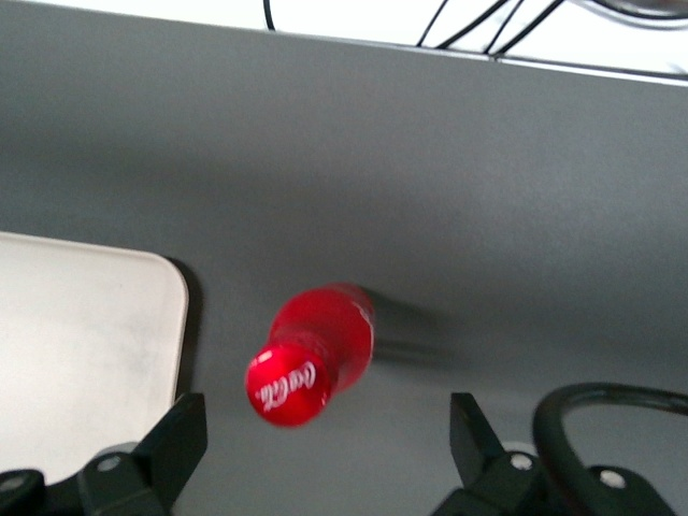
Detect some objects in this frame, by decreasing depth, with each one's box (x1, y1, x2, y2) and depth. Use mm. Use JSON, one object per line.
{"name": "white tray", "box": [0, 232, 187, 484], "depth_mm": 318}
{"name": "red Coca-Cola bottle", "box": [245, 284, 374, 426], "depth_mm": 141}

